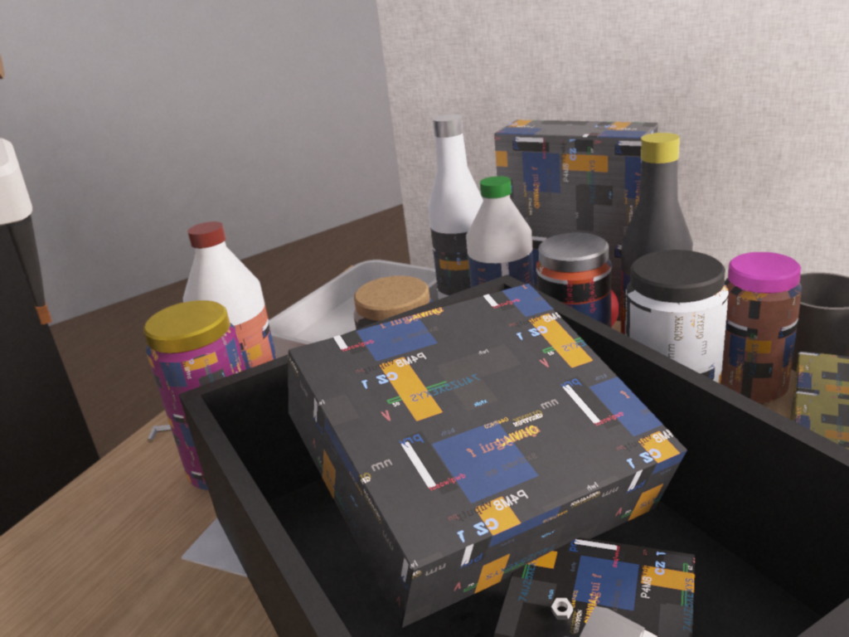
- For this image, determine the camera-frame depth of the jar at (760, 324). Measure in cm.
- 63.2 cm.
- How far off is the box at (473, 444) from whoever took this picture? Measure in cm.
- 44.4 cm.
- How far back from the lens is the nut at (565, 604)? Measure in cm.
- 41.7 cm.
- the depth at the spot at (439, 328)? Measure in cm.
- 51.7 cm.
